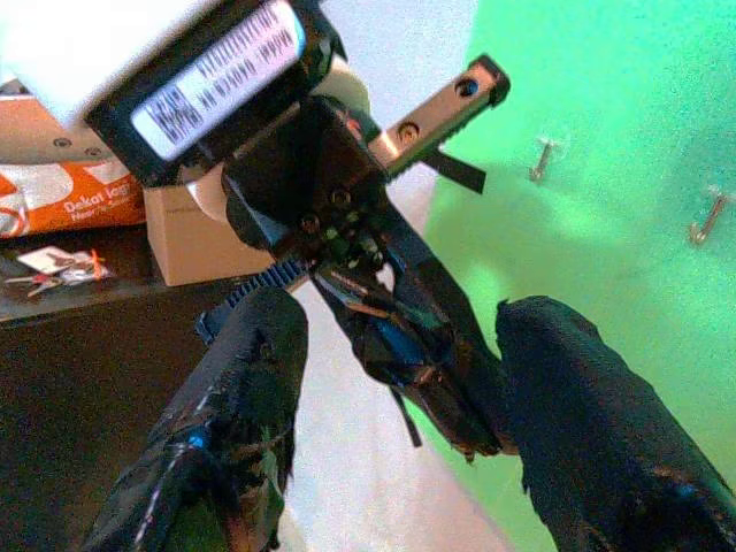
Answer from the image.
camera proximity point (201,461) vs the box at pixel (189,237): Point (201,461).
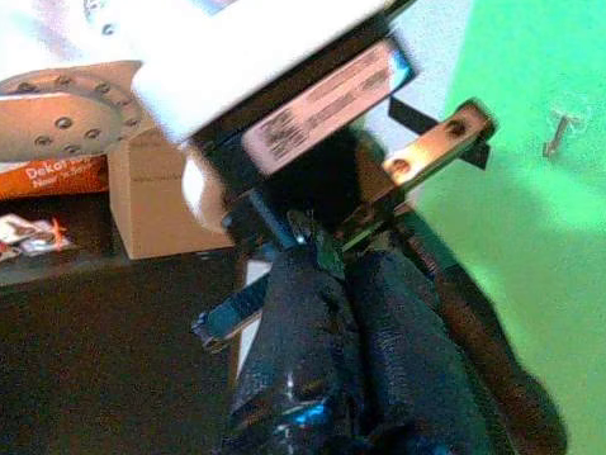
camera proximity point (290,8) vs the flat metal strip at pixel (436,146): Point (290,8).
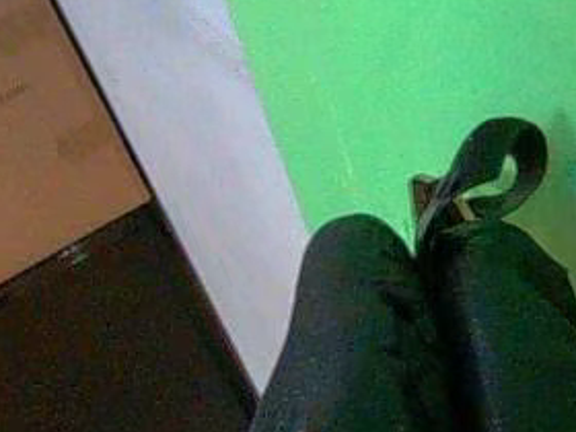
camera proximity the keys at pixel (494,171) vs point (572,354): Point (572,354).
